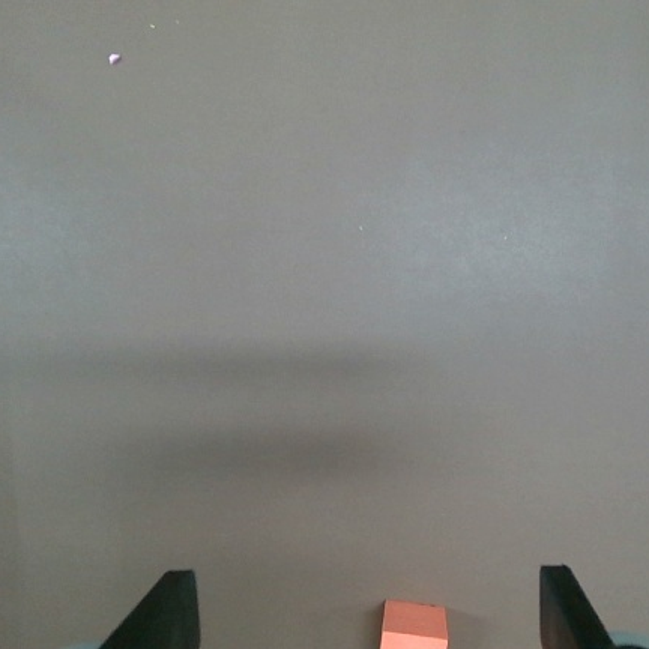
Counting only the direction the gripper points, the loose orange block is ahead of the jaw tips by 354 mm.
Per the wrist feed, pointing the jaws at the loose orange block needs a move down.
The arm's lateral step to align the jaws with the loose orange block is 19 mm to the right.
